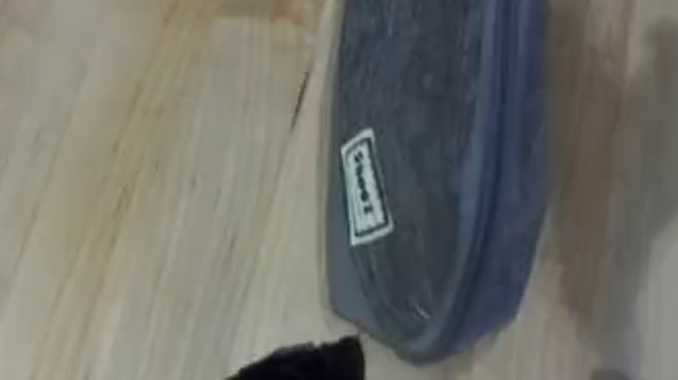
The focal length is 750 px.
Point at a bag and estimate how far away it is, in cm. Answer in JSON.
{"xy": [438, 120], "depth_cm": 22.6}
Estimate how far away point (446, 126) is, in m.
0.222
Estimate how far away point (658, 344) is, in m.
0.298
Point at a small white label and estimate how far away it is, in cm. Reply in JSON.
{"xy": [366, 190], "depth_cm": 25.7}
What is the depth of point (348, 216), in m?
0.270
